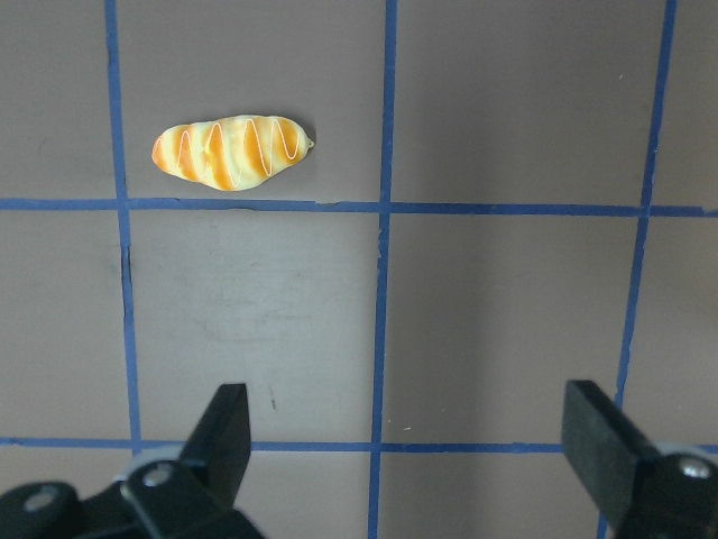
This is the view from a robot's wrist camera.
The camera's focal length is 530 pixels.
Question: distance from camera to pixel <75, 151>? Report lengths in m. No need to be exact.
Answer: 0.47

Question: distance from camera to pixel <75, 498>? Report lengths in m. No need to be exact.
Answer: 0.09

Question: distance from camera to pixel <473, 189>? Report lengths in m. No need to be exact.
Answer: 0.48

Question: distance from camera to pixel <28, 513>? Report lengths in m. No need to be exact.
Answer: 0.09

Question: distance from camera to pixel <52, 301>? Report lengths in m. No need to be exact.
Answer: 0.50

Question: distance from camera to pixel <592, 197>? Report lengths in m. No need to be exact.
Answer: 0.48

